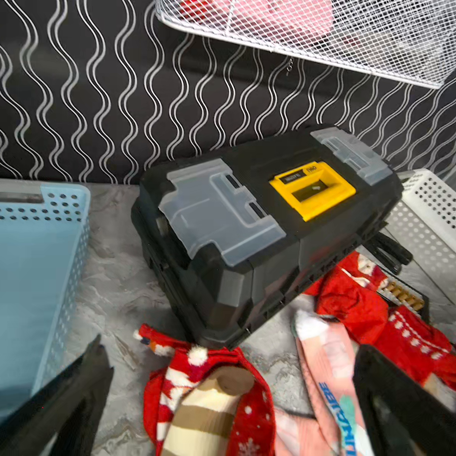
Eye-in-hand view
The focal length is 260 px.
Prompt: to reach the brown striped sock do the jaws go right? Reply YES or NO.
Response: NO

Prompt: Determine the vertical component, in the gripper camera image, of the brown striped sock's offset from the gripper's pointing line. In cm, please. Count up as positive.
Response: -23

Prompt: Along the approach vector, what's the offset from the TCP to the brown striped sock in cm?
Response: 9

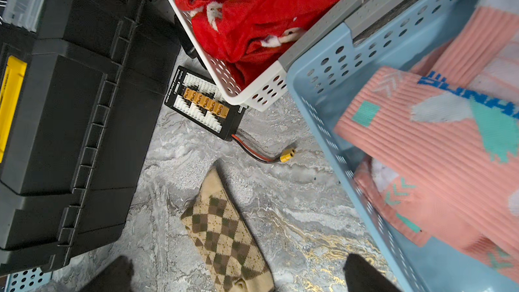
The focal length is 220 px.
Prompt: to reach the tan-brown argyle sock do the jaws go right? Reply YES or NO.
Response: NO

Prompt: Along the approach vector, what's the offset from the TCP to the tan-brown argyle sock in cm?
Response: 16

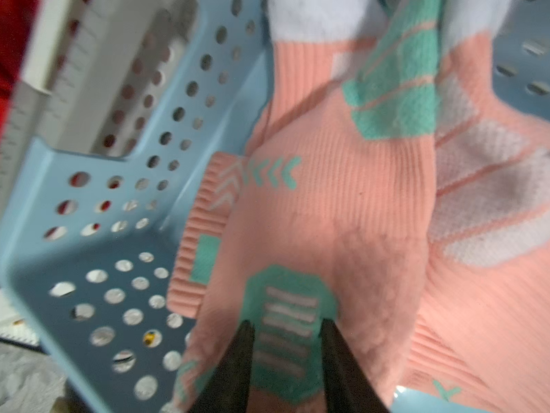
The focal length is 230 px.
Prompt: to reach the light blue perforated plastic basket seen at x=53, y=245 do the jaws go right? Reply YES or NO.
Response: NO

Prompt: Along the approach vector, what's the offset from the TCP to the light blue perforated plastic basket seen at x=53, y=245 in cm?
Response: 3

